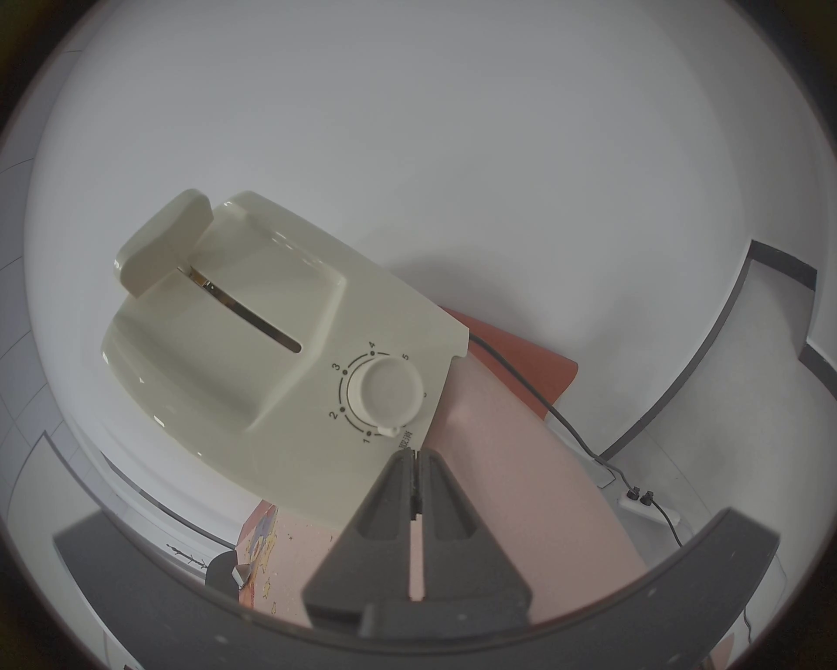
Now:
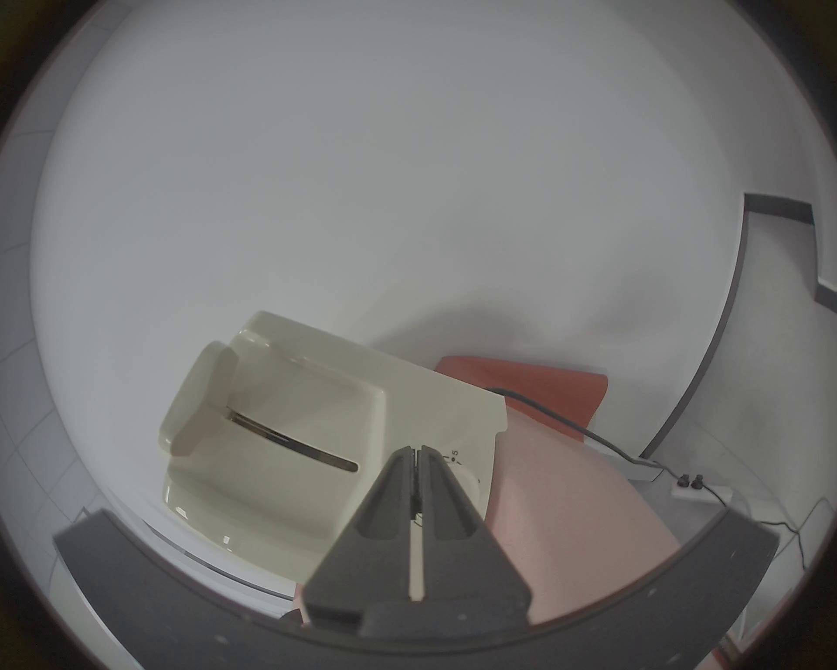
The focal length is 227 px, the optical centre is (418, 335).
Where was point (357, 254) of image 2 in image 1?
[357, 185]
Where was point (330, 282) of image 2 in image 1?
[325, 208]
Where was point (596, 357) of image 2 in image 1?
[571, 342]
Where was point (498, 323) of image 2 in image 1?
[482, 282]
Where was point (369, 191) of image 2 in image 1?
[382, 128]
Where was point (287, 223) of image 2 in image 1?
[296, 145]
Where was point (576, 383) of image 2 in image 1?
[547, 360]
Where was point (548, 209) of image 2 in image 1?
[552, 184]
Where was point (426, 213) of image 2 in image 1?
[432, 159]
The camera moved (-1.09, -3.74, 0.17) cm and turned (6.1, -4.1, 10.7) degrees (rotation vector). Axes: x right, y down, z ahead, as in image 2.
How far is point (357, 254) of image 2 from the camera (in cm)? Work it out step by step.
Match in image 1: (357, 185)
Lens distortion: too large to triangulate
Depth ≈ 22.8 cm
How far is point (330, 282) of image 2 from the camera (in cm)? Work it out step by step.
Match in image 1: (325, 208)
Lens distortion: too large to triangulate
Depth ≈ 23.6 cm
